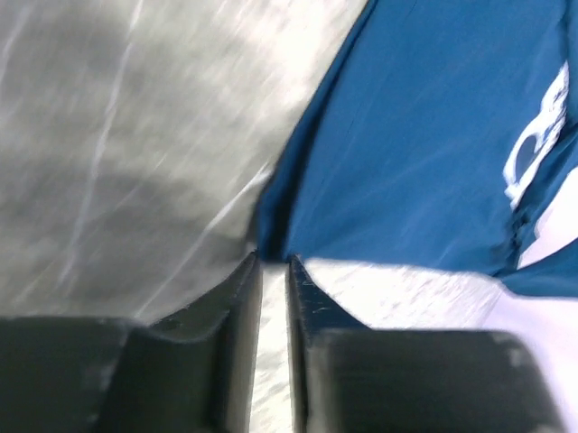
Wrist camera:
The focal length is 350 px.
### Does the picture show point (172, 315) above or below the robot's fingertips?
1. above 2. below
2

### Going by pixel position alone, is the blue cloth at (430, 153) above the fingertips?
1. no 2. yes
2

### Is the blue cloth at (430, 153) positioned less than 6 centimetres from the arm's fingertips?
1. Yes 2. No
2

